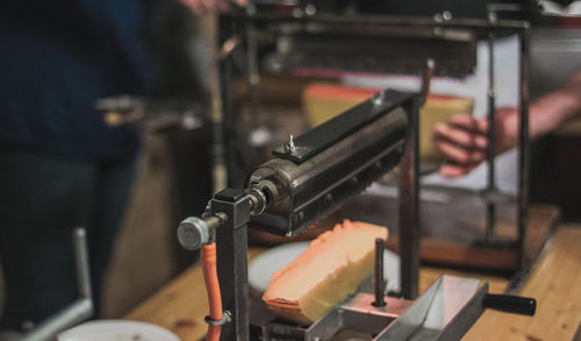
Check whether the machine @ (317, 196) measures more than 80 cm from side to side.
no
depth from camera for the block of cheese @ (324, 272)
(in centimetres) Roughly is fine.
130
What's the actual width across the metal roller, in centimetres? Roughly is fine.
8
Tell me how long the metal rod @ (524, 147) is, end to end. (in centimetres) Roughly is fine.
37
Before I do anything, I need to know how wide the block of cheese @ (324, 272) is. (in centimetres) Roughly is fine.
7
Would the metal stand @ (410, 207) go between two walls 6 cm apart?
yes
